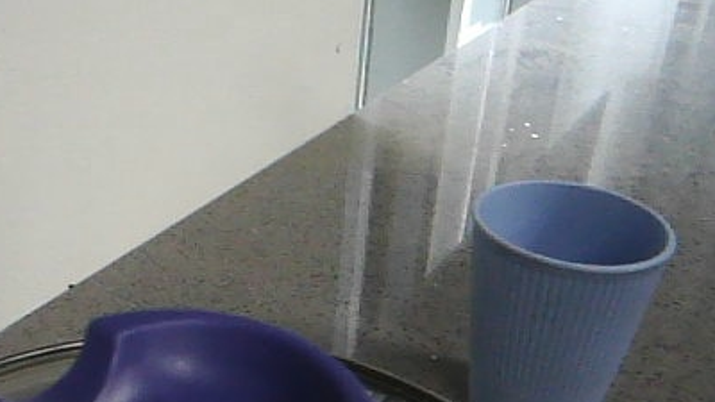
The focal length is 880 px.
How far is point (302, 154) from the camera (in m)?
0.705
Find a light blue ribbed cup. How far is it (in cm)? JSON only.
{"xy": [553, 313], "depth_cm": 37.5}
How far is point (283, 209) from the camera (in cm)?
62.3
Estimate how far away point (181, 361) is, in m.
0.145
